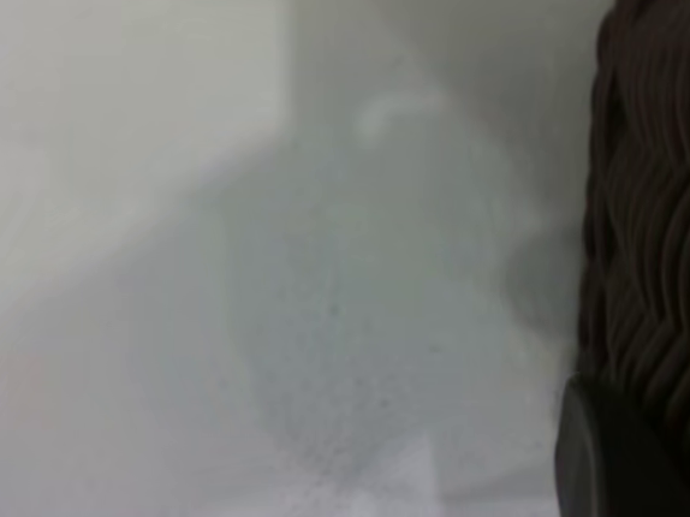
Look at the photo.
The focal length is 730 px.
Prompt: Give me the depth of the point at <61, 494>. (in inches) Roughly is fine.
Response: 5 inches.

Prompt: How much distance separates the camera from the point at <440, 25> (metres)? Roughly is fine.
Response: 0.13 metres.

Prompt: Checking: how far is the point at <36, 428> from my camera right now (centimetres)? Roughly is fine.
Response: 13 centimetres.

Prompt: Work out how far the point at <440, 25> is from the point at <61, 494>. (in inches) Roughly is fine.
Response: 4 inches.

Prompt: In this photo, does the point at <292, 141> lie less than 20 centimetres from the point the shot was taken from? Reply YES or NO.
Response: YES.

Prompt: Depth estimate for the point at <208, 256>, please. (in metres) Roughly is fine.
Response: 0.13 metres.

